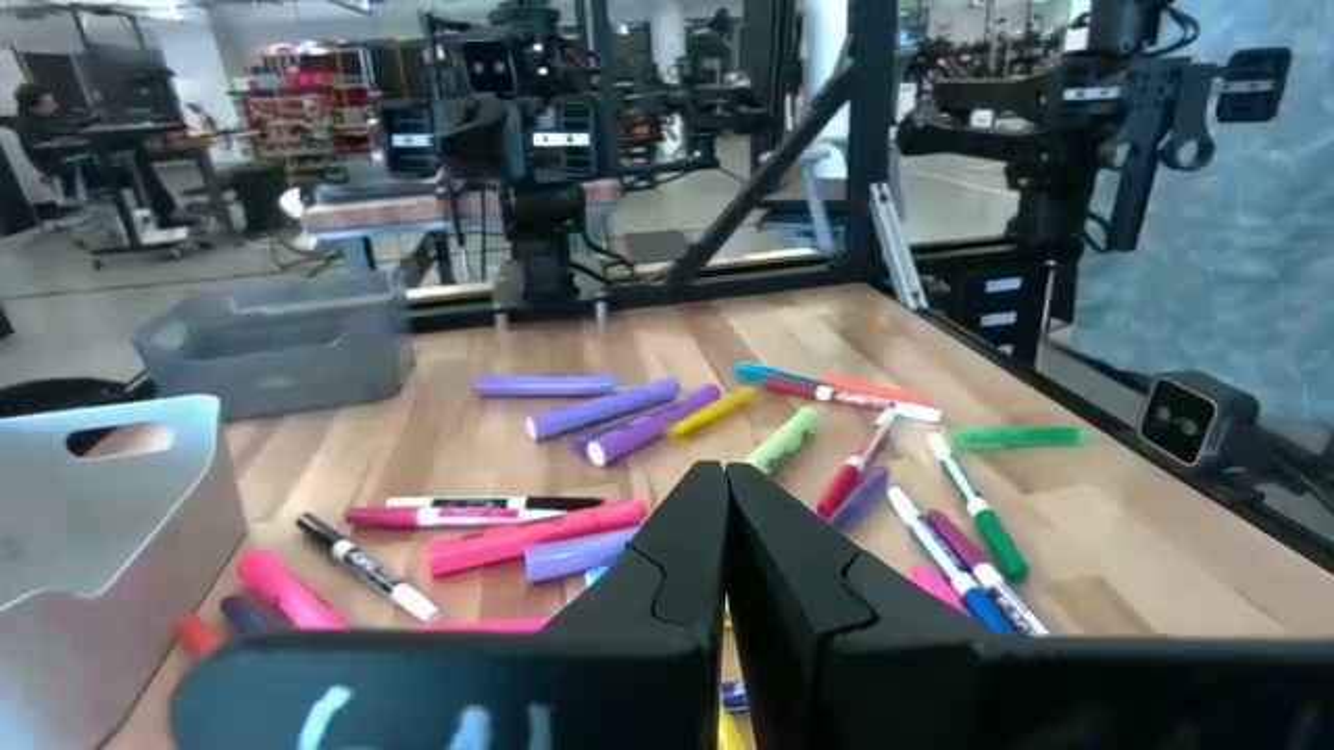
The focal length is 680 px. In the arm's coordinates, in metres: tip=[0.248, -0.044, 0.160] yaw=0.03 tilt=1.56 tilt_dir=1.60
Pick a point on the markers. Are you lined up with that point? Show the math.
Markers: pixel (605, 417)
Where the gripper would land, going straight down: below the picture
Error right in the picture: about -0.071 m
Error up in the picture: about 0.370 m
Picture right, in the arm's axes = (cos(yaw), sin(yaw)) = (cos(0.03), sin(0.03)) = (1.000, 0.030)
Picture up, in the arm's axes = (-sin(yaw), cos(yaw)) = (-0.030, 1.000)
Move = error right * picture right + error up * picture up = -0.071 * (1.000, 0.030) + 0.370 * (-0.030, 1.000) = (-0.082, 0.368) m
New position = tip + move = (0.248, -0.044) + (-0.082, 0.368) = (0.166, 0.324) m
Distance to move = sqrt((-0.082)^2 + 0.368^2) = 0.377 m
Lined up (within 0.02 m)? 0.377 >= 0.02, so no
